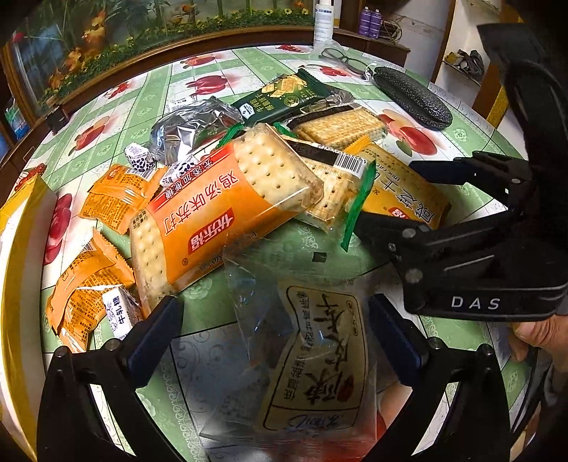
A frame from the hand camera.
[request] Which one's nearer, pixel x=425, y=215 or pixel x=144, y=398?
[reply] Pixel x=144, y=398
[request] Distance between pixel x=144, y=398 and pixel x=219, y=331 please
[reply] Roughly 6.5 cm
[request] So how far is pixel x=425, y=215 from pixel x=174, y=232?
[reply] Roughly 14.9 cm
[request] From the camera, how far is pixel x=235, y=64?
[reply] Roughly 31.5 cm
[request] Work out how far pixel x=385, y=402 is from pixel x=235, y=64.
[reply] Roughly 48.6 cm
